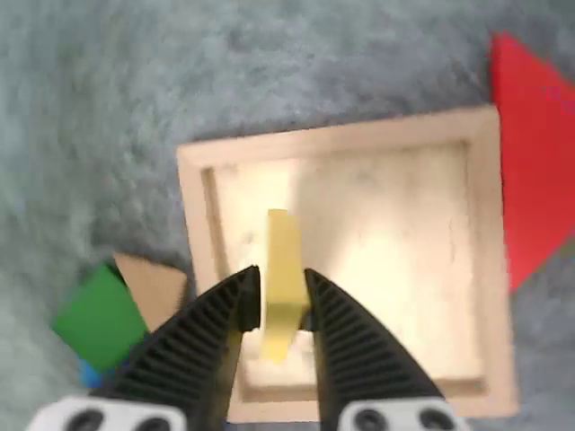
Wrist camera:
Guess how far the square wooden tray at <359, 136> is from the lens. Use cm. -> 16.8
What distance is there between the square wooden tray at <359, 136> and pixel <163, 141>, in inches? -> 3.6
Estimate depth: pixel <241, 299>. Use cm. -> 11.3
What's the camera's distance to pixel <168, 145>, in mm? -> 193
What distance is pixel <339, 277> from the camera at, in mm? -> 183
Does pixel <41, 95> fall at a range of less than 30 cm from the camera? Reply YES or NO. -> YES
